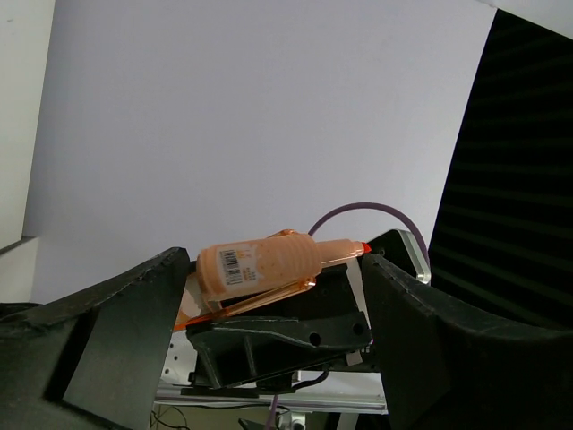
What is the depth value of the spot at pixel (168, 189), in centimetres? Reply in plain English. 71cm or so.
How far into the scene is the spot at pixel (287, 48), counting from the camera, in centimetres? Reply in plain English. It's roughly 72cm from the lens.
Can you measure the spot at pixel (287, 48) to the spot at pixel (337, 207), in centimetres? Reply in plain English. Around 35cm, point to point.
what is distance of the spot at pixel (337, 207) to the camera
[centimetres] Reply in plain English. 81cm from the camera.
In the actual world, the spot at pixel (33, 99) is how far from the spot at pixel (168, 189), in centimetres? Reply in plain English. Close to 26cm.
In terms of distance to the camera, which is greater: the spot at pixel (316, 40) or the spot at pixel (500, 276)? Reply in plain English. It's the spot at pixel (500, 276).
